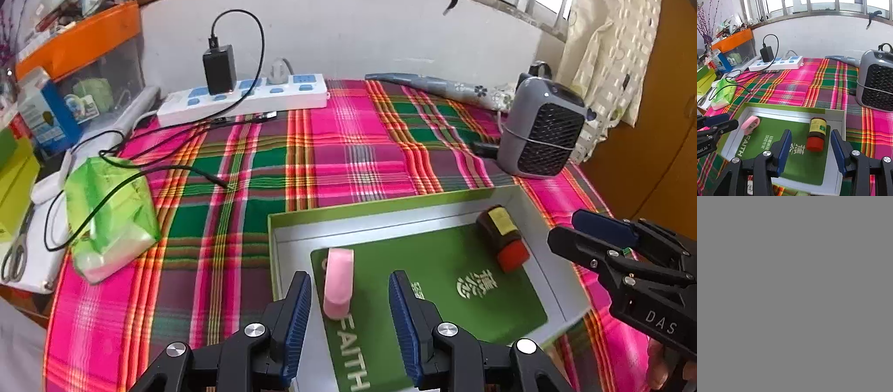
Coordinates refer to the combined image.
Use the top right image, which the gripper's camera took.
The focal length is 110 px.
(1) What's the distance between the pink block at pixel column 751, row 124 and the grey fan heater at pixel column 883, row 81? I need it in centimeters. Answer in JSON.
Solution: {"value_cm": 28.4}
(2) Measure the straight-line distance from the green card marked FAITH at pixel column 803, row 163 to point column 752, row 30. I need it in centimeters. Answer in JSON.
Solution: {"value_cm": 75.3}
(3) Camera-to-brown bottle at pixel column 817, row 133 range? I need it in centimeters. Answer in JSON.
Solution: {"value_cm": 16.4}
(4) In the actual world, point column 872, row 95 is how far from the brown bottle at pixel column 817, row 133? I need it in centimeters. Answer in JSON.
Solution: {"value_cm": 13.4}
